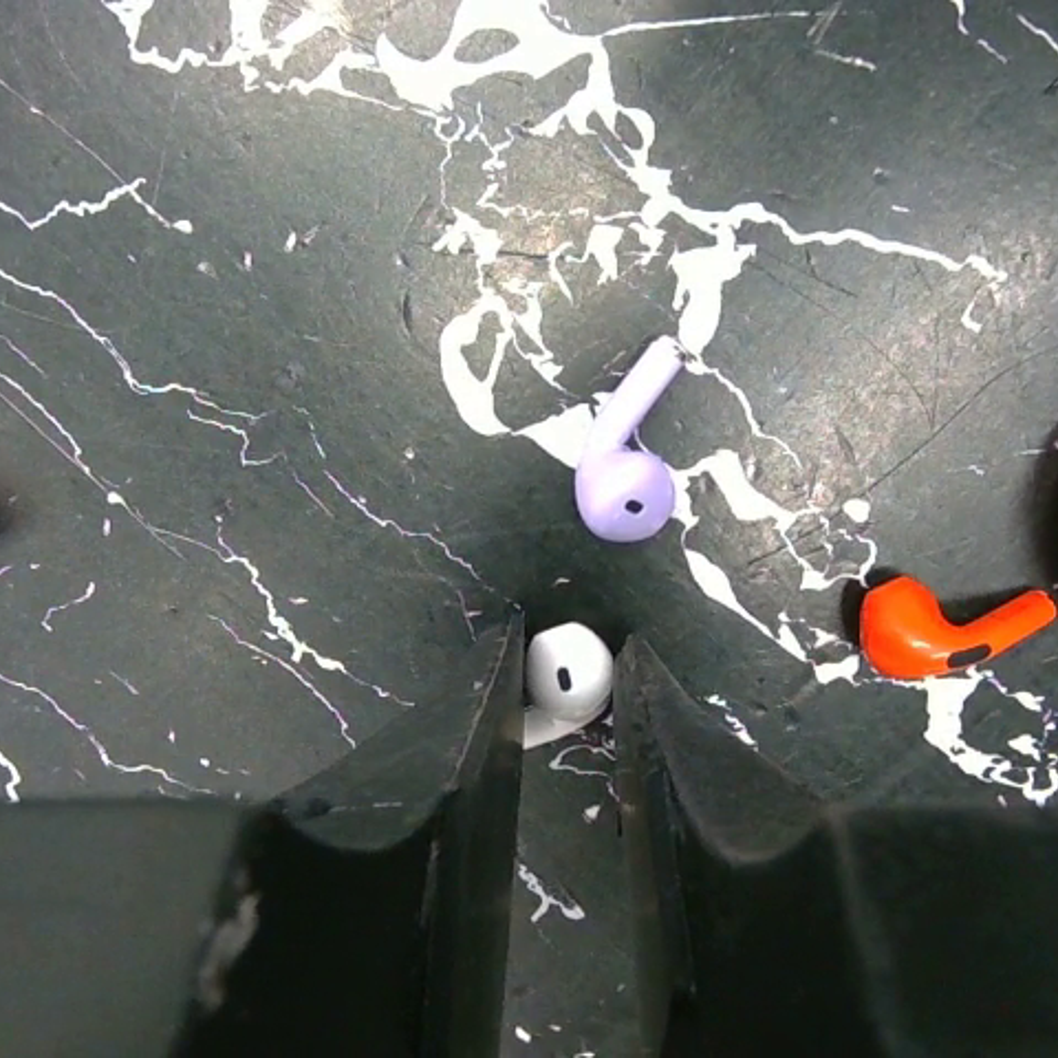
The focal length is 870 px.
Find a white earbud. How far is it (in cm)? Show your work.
Position in the image: (567, 660)
Edges: (568, 624), (568, 732)
Size in pixels = 732 - 624 = 108 px
Real size ~ 1.8 cm
Depth = focal length * real size / size in pixels = 870 * 1.8 / 108 = 14.5 cm
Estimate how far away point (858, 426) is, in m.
0.142
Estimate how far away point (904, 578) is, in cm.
14.3
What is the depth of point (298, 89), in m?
0.134
